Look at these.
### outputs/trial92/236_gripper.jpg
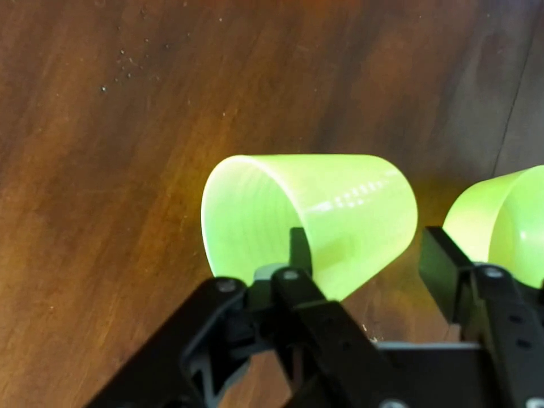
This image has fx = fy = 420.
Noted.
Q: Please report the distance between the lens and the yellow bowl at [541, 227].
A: I'd estimate 0.309 meters.
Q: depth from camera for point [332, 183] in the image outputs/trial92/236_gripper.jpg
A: 0.163 meters, roughly.
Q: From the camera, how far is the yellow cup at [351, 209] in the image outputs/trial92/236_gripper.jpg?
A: 0.161 meters from the camera.
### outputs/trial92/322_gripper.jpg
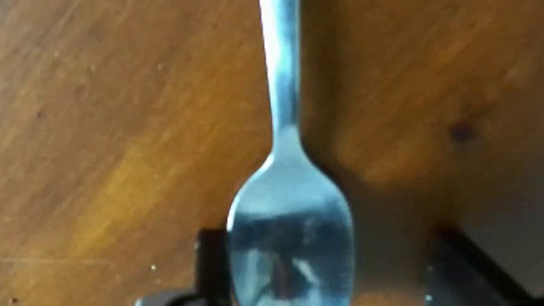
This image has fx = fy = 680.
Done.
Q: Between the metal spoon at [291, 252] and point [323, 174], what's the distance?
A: That's roughly 0.020 meters.
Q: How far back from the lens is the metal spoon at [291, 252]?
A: Looks like 0.159 meters.
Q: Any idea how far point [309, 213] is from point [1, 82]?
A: My estimate is 0.075 meters.
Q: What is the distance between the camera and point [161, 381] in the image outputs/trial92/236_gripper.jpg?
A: Looks like 0.085 meters.
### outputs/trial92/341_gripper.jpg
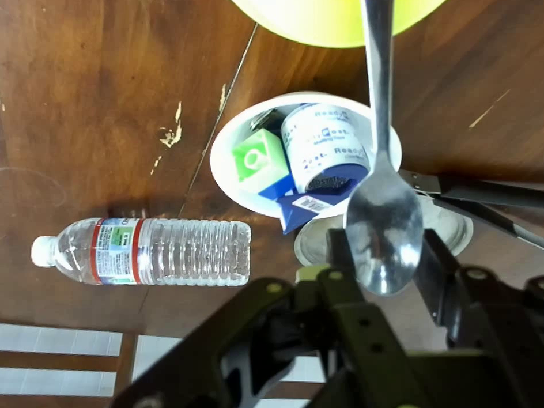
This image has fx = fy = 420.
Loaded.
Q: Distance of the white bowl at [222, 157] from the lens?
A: The camera is 0.301 meters from the white bowl at [222, 157].
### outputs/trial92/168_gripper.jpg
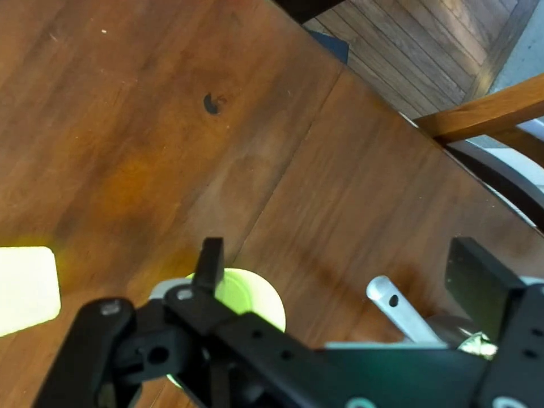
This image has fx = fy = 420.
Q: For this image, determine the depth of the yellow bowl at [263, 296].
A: About 0.396 meters.
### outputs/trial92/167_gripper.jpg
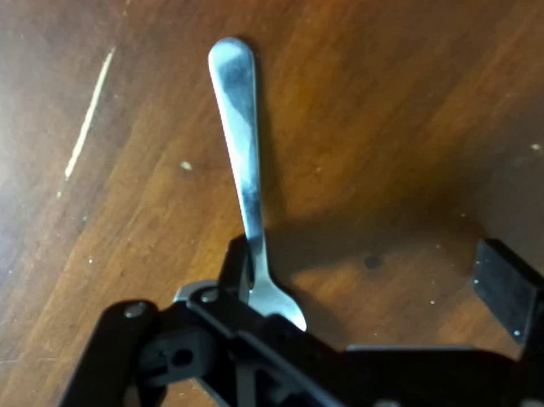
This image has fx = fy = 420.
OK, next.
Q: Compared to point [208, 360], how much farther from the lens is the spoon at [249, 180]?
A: That's about 0.026 meters.
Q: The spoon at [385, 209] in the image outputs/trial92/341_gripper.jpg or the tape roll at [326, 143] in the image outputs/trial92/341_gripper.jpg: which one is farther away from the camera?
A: That would be the tape roll.
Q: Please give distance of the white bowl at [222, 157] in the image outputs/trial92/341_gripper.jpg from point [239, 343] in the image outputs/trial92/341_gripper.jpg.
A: About 0.215 meters apart.
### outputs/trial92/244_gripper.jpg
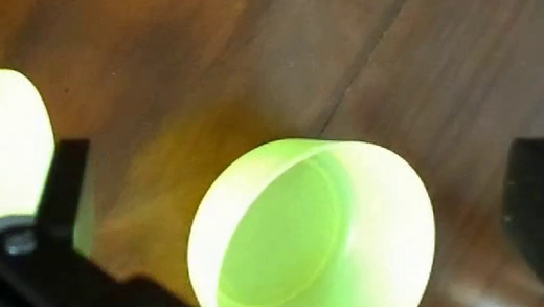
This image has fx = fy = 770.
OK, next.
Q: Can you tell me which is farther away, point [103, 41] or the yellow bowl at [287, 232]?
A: Farther: the yellow bowl at [287, 232]
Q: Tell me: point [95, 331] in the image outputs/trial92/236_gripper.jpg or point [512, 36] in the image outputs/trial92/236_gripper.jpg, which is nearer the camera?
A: Point [95, 331] in the image outputs/trial92/236_gripper.jpg is closer.
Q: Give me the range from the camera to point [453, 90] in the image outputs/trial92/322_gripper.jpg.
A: It's 0.151 meters away.
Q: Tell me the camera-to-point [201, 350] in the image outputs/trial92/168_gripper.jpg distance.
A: 0.100 meters from the camera.
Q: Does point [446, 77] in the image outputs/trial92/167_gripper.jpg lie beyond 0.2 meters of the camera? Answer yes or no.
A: No.
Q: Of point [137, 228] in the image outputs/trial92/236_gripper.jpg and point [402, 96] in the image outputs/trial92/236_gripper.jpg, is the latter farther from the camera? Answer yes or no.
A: Yes.
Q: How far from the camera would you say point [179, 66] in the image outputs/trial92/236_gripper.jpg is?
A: About 0.198 meters.
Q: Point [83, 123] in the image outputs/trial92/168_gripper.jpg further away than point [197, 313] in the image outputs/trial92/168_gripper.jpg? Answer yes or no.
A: Yes.
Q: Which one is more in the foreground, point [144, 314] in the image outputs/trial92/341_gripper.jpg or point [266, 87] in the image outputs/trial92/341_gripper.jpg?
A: Point [266, 87] in the image outputs/trial92/341_gripper.jpg.
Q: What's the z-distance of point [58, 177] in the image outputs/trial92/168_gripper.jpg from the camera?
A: Somewhere near 0.347 meters.
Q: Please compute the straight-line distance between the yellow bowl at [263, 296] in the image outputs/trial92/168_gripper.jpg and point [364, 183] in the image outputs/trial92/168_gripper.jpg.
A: I get 0.172 meters.
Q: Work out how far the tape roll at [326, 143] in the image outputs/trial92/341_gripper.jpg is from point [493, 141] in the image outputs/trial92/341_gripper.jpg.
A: Just about 0.162 meters.
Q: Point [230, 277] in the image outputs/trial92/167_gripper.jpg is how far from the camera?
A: The camera is 0.128 meters from point [230, 277] in the image outputs/trial92/167_gripper.jpg.
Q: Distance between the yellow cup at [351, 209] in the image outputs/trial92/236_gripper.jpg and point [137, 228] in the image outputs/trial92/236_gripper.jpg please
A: That's roughly 0.097 meters.
